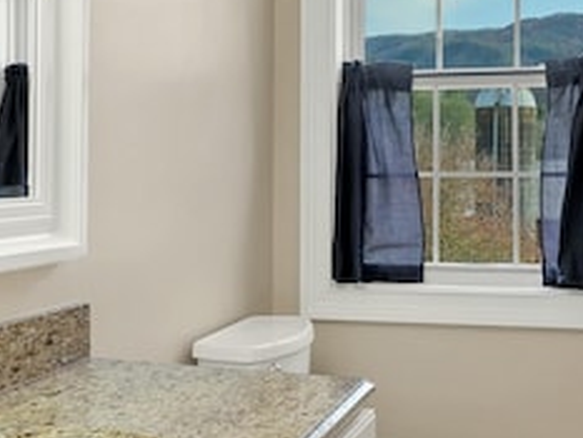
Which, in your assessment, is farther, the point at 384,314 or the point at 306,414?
the point at 384,314

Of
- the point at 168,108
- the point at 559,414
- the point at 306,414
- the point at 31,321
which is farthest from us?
the point at 559,414

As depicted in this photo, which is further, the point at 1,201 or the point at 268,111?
the point at 268,111

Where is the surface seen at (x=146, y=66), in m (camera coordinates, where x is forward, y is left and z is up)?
(1.99, 0.32, 0.35)

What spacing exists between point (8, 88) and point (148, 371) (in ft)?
1.79

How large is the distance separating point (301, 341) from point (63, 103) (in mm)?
975

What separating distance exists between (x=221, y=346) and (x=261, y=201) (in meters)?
0.65

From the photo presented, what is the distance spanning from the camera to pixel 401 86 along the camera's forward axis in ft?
8.87

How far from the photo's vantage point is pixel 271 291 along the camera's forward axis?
282 cm

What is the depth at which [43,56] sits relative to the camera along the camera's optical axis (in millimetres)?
1616

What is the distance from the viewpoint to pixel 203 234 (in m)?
2.32

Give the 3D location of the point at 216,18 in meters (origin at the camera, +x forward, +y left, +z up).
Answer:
(2.36, 0.20, 0.54)

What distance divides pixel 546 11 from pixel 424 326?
105 centimetres

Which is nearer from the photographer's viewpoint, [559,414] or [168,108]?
[168,108]

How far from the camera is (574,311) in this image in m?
2.53

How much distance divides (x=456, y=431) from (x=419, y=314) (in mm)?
368

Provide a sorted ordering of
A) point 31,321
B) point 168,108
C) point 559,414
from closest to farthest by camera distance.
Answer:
1. point 31,321
2. point 168,108
3. point 559,414

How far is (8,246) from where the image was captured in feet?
4.96

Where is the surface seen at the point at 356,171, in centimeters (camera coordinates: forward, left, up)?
(270, -21, 15)

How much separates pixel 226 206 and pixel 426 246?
718 millimetres

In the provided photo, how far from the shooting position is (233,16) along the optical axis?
248cm

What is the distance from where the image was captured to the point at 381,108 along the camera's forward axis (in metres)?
2.72

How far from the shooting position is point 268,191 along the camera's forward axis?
280cm
